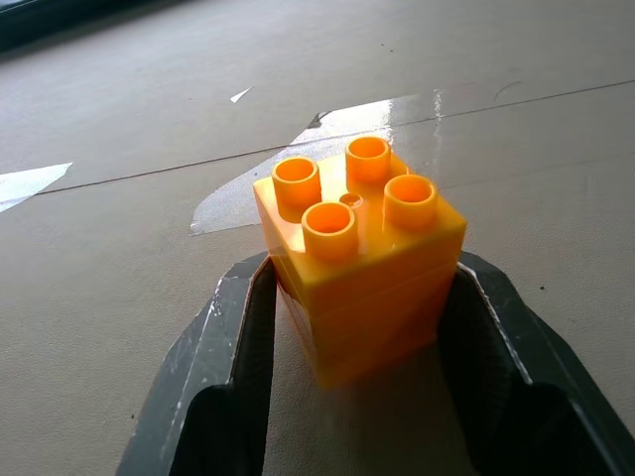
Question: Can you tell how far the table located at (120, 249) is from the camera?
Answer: 146 mm.

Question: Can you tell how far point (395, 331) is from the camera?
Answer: 86 mm.

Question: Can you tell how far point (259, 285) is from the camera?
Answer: 83 mm.

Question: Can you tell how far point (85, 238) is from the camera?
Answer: 156 mm.

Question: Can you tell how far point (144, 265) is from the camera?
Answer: 137 mm.

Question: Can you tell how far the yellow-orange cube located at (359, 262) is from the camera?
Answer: 68 mm.

